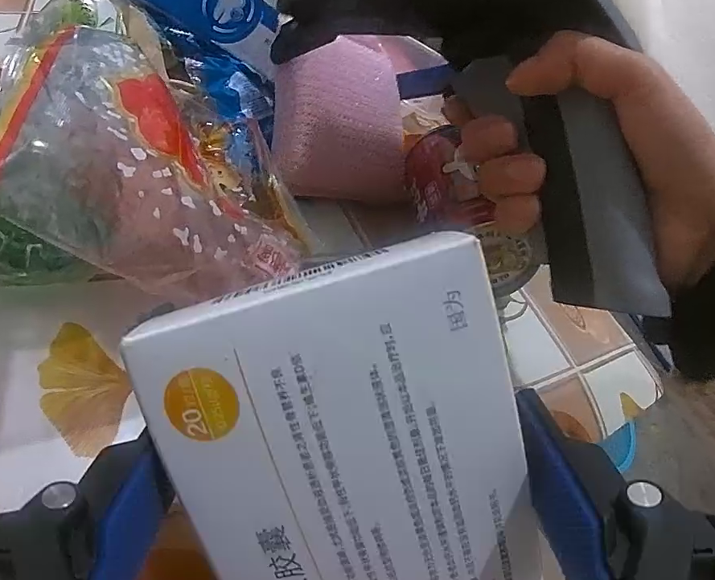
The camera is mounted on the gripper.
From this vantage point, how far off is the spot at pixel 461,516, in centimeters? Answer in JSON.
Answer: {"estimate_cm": 9.7}
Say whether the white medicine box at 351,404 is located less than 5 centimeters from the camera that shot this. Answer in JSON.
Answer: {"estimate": false}
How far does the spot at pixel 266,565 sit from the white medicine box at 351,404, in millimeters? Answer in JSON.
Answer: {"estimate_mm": 42}
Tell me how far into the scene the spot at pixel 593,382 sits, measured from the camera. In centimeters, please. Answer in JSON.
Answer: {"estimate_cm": 28.6}
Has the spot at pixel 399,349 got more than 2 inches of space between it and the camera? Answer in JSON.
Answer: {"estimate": true}
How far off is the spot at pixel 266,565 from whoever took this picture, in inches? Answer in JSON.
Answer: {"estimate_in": 3.7}
